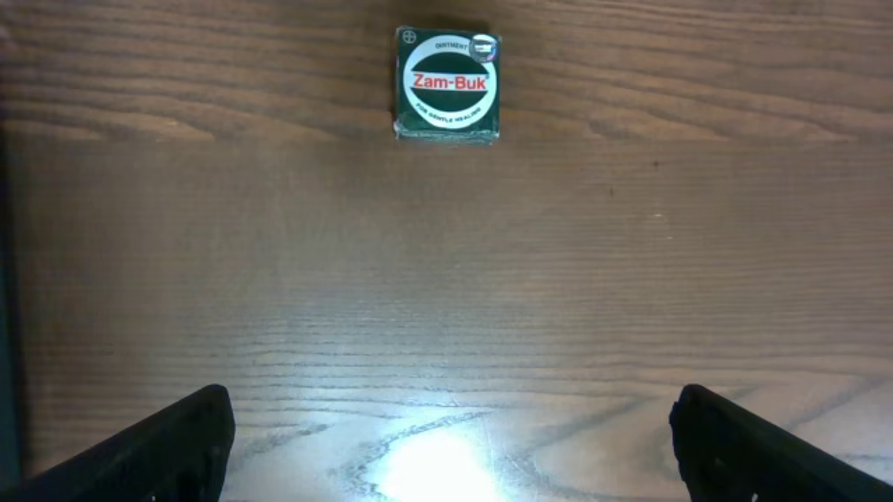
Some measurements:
(1) How far are the fingers' ends from the green Zam-Buk box @ [448, 60]?
A: 990 millimetres
B: 229 millimetres
C: 110 millimetres
D: 476 millimetres
Solution: B
